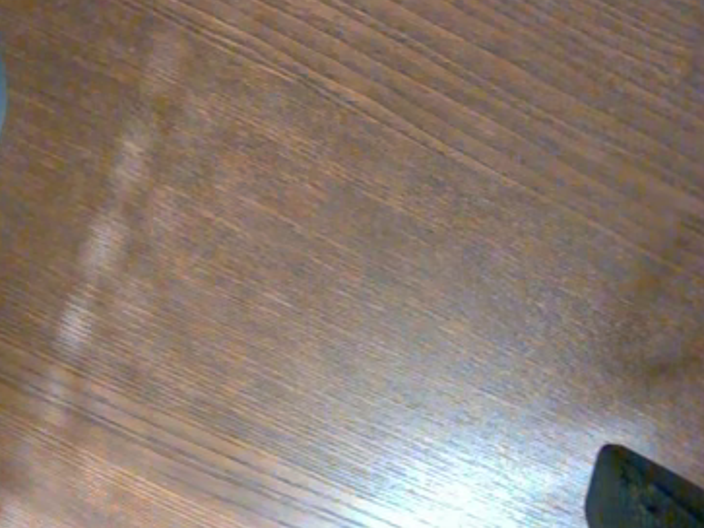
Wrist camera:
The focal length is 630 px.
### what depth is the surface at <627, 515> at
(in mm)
89

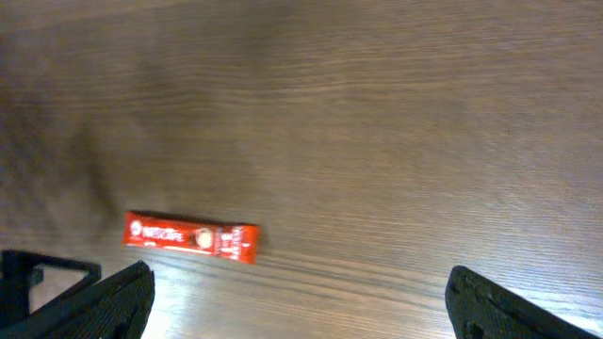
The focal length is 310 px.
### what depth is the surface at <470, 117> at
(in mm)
232

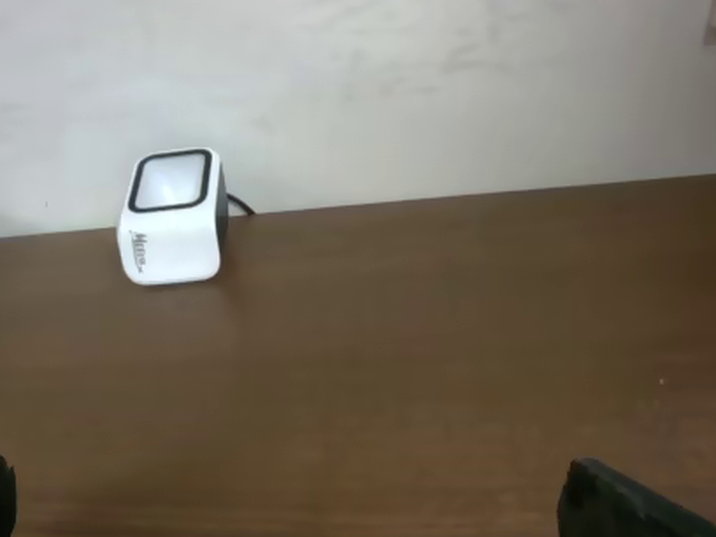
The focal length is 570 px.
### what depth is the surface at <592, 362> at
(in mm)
379

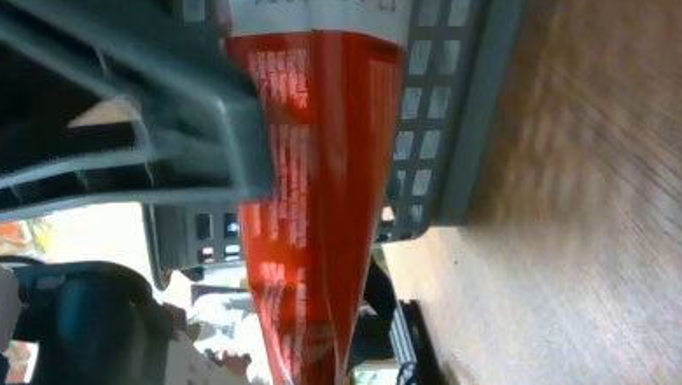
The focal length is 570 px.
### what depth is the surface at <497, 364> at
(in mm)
456

